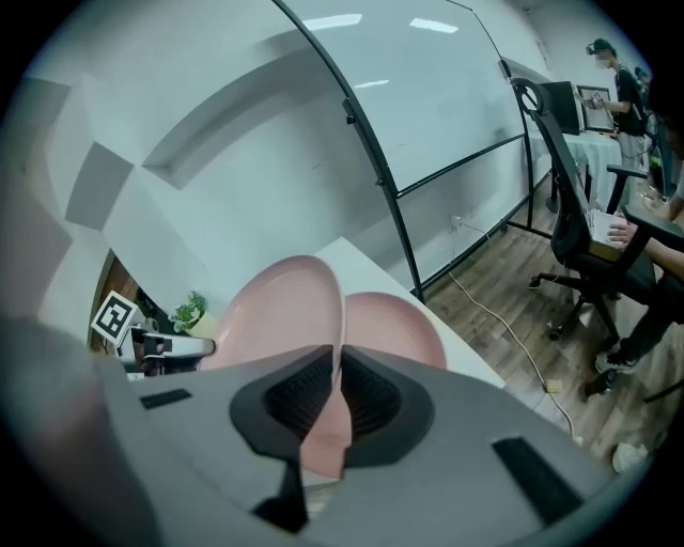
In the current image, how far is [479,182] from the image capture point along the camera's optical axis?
88.2 cm

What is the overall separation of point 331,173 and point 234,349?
0.741m

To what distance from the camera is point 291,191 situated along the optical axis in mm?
667

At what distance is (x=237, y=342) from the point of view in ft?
0.665

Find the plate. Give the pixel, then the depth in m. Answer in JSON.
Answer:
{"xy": [279, 303], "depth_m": 0.214}

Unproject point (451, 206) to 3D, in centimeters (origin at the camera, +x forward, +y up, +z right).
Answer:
(90.7, 41.3, 72.9)

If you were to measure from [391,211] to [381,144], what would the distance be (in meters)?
0.211

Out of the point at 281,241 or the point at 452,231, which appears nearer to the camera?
the point at 281,241

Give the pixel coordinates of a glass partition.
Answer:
(450, 96)

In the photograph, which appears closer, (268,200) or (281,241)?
(268,200)

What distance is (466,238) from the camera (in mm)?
1060

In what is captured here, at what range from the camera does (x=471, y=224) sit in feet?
3.350

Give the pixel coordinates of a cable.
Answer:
(502,321)

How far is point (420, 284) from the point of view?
2.201 feet

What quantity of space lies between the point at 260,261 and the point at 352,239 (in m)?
0.481

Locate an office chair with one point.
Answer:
[583,213]

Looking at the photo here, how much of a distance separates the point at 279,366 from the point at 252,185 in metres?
0.765

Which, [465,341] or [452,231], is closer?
[465,341]

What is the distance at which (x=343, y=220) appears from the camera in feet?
2.573

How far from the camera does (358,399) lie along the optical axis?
3.38 inches

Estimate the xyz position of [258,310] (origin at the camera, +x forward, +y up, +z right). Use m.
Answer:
(0.230, -0.063, -0.127)
